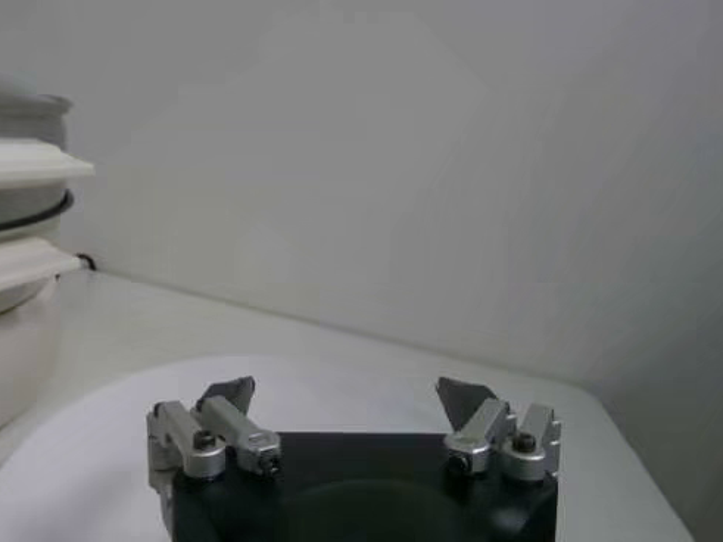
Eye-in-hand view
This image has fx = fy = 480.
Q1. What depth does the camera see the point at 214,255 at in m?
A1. Approximately 0.585m

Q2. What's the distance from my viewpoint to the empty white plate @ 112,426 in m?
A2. Approximately 0.317m

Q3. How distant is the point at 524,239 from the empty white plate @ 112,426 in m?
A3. Approximately 0.432m

